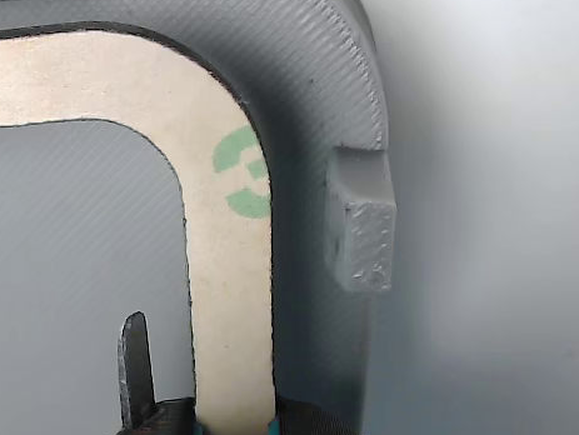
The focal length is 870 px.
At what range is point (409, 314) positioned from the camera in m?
0.199

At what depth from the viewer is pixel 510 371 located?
20.3 centimetres

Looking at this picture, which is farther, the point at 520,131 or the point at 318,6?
the point at 520,131

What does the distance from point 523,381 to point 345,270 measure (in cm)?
11.2

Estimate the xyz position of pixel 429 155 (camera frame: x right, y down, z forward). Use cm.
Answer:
(3.0, -1.3, 18.4)

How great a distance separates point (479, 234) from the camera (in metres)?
0.191

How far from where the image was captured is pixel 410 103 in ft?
0.589

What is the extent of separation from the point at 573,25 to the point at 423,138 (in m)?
0.042

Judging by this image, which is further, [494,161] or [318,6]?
[494,161]

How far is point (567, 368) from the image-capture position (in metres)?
0.202

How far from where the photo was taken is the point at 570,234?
0.190m

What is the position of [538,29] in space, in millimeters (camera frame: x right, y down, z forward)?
(53, -41, 172)

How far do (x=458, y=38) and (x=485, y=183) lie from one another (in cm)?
3.3

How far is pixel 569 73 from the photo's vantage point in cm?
17.6

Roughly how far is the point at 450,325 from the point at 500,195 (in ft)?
0.111

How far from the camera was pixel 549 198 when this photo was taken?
7.36 inches

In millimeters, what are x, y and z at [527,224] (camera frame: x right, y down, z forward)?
(54, 1, 190)

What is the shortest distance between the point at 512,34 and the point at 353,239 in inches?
3.41

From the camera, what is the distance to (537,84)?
177mm

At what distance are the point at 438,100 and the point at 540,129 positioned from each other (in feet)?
0.079
